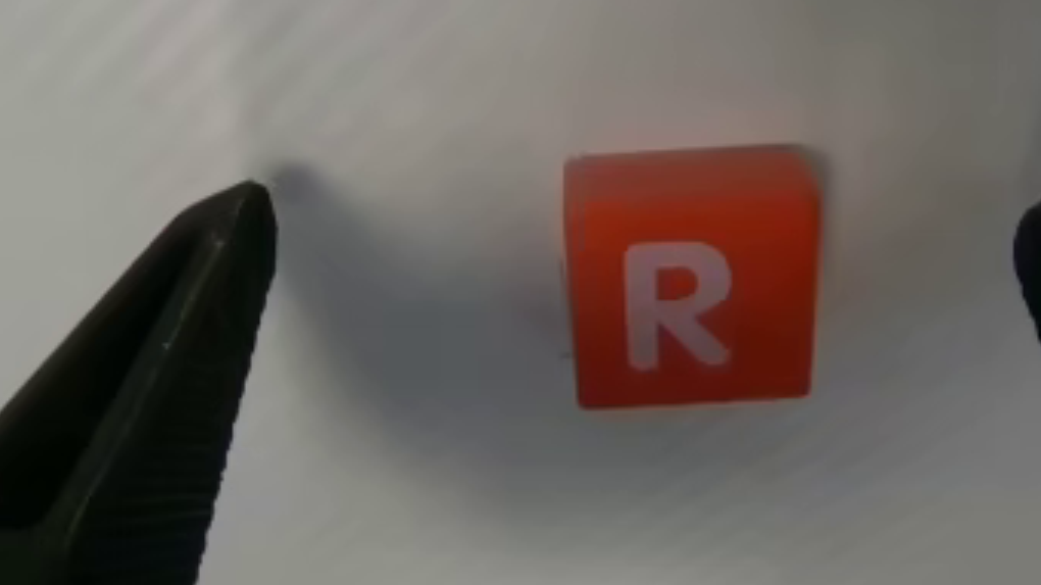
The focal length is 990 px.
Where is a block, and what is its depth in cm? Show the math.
Pixel: (696, 218)
Endpoints: (688, 150), (701, 401)
Apparent span = sqrt((701 - 688)^2 + (401 - 150)^2) = 251 px
Physical span ≈ 3.1 cm
Distance = focal length * physical span / apparent span = 990 * 3.1 / 251 = 12.2 cm
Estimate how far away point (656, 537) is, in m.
0.153
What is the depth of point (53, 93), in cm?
12.2
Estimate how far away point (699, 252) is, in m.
0.113
